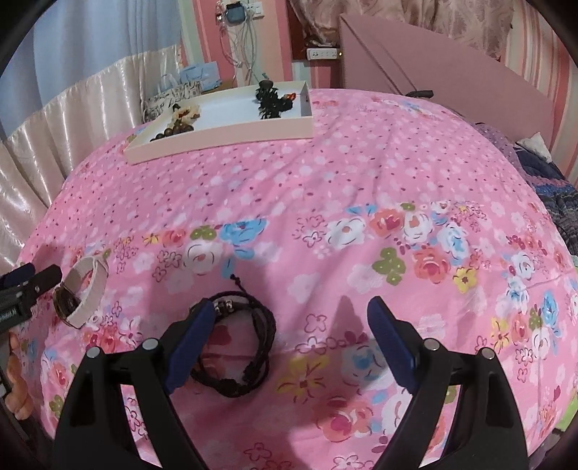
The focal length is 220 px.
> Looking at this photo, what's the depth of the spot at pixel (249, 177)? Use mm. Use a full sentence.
Measured from the camera, the spot at pixel (249, 177) is 245 mm away.
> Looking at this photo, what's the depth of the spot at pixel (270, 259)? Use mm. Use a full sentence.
The range from the camera to the spot at pixel (270, 259) is 174 mm.
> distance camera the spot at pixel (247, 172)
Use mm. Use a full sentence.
Measured from the camera, the spot at pixel (247, 172) is 252 mm away.
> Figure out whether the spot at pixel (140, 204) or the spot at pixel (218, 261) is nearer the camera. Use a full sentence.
Between the spot at pixel (218, 261) and the spot at pixel (140, 204), the one more in the foreground is the spot at pixel (218, 261).
